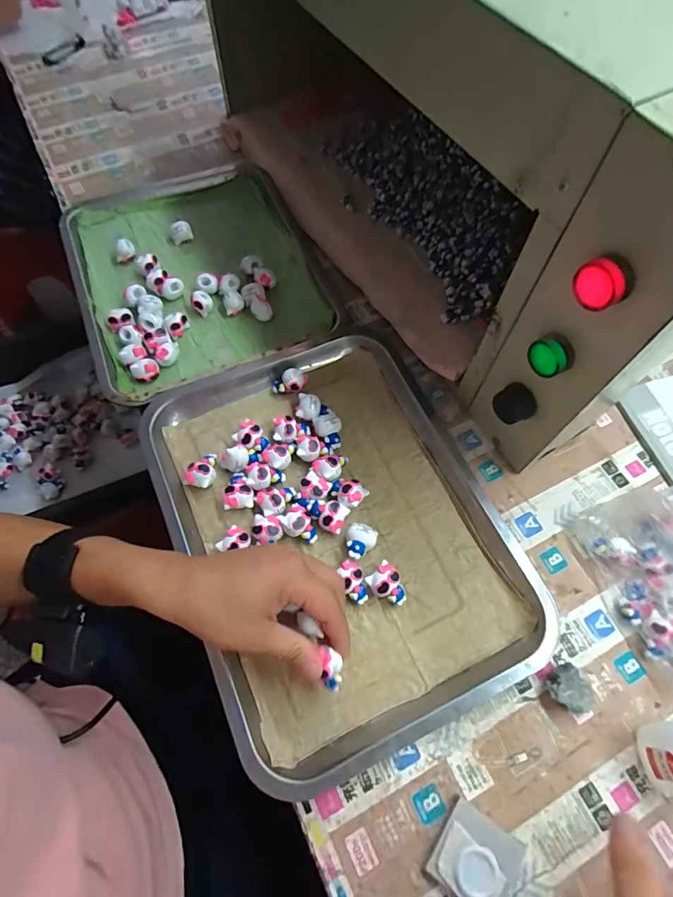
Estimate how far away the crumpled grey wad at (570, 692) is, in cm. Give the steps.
Edges: (552, 669), (589, 711)
True span ≈ 4.3 cm
Span in the image = sqrt((589 - 552)^2 + (711 - 669)^2) = 56 px
Focal length ≈ 460 px
Distance from the camera = focal length * true span / span in the image = 460 * 4.3 / 56 = 35.3 cm
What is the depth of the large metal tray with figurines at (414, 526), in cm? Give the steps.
Edges: (221, 371), (409, 746)
True span ≈ 36.9 cm
Span in the image = sqrt((409 - 221)^2 + (746 - 371)^2) = 419 px
Distance from the camera = focal length * true span / span in the image = 460 * 36.9 / 419 = 40.5 cm
